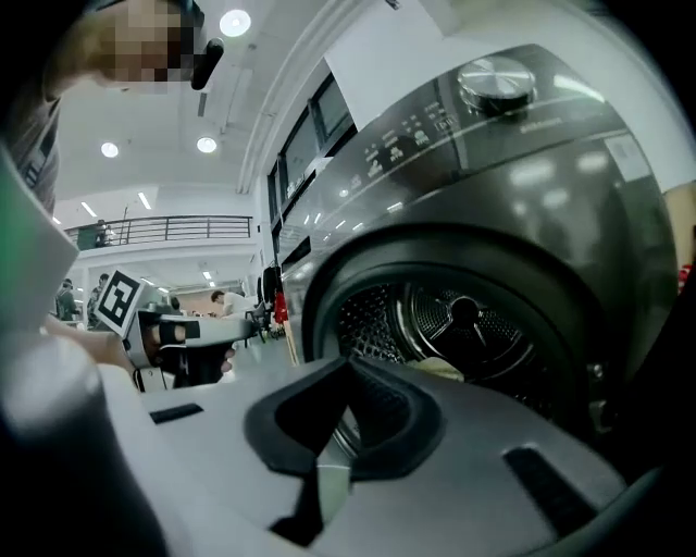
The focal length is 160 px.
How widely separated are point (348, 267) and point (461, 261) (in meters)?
0.136

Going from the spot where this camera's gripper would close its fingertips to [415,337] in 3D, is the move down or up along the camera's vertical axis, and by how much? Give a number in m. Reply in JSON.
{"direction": "down", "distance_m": 0.209}

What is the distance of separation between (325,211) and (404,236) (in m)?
0.125

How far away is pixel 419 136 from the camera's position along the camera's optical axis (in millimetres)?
118

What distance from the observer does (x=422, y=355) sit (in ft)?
1.984

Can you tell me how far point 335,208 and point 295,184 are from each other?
10.504 ft

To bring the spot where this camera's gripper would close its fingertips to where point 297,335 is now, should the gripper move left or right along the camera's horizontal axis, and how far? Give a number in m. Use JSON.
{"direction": "left", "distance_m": 0.109}

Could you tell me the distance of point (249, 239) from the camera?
4.681m

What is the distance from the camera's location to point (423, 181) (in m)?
0.123

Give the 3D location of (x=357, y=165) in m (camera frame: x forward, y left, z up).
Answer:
(0.175, -0.012, 0.132)

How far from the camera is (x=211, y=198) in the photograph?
4.054 m

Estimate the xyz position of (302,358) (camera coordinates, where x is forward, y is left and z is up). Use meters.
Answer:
(0.353, 0.103, -0.194)

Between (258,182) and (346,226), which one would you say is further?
(258,182)

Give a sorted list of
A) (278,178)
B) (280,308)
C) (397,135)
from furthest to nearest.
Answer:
(278,178) > (280,308) > (397,135)

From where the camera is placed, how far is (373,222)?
0.166m

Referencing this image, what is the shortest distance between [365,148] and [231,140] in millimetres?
5685

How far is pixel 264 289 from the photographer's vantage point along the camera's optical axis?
9.810ft

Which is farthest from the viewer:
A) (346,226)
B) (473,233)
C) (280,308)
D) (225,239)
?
(225,239)

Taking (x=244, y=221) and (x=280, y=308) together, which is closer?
(x=280, y=308)

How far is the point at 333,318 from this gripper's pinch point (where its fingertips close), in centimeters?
18.0

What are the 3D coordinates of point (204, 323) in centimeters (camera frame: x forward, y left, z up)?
(14.1, 15.4, -5.2)

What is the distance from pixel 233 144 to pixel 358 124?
4531mm

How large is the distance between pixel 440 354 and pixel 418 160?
0.697m

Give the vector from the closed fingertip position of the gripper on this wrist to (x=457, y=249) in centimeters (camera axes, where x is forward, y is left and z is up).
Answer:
(1.7, -10.1, 7.5)

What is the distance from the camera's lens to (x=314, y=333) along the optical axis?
0.318 metres

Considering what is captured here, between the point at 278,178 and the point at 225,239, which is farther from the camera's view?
the point at 225,239

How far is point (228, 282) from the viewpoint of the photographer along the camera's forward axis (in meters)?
4.853
